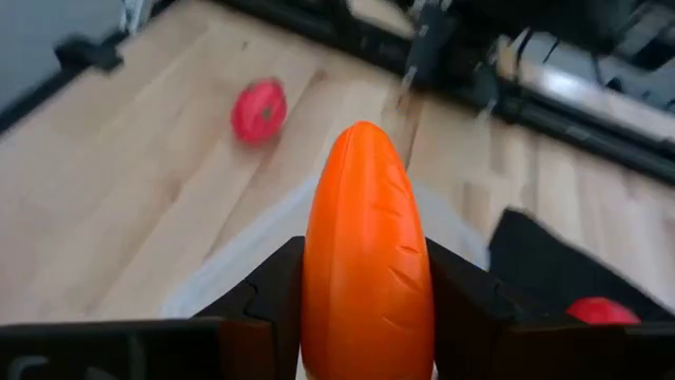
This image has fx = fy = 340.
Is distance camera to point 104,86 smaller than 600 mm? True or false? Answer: True
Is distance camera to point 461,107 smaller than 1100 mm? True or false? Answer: True
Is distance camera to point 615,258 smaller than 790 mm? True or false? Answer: True
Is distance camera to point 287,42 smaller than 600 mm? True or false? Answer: True
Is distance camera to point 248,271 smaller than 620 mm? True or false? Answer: True
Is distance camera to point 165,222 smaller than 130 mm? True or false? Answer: False
